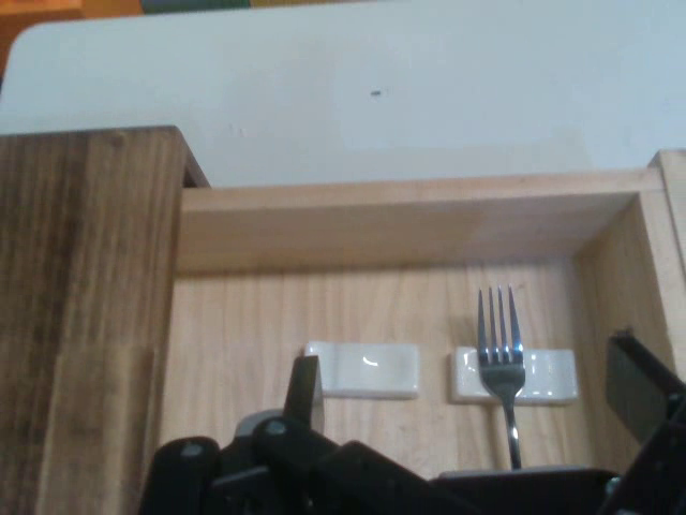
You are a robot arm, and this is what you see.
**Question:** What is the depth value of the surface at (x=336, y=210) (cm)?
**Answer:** approx. 38.3 cm

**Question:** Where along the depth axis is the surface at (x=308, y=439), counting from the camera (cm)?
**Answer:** approx. 12.1 cm

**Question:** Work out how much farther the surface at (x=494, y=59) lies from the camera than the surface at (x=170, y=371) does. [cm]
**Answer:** approx. 12.1 cm

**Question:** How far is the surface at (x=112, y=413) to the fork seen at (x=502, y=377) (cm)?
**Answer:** approx. 22.3 cm

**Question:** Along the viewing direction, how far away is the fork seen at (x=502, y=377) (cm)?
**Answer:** approx. 39.5 cm

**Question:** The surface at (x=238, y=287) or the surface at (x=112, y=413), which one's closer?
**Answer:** the surface at (x=112, y=413)

